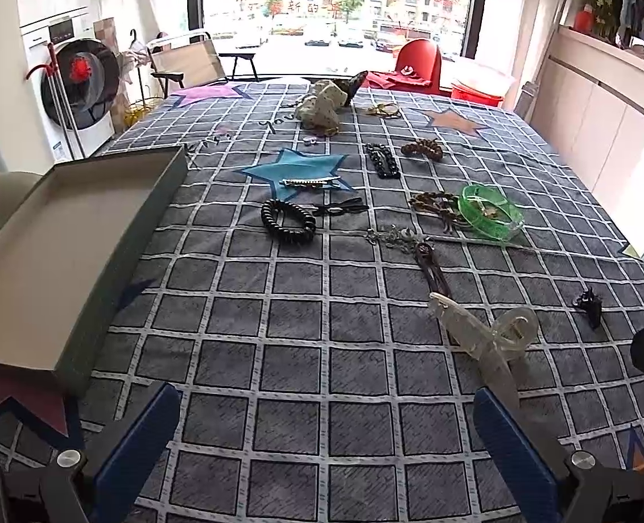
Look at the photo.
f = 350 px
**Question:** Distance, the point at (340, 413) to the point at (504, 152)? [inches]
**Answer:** About 18.8 in

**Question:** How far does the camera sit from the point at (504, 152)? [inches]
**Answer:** About 18.9 in

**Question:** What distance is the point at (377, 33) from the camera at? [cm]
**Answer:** About 188.1 cm

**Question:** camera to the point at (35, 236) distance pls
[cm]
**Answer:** About 30.0 cm

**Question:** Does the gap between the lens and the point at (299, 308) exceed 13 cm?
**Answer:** Yes

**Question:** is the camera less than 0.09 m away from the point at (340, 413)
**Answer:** No

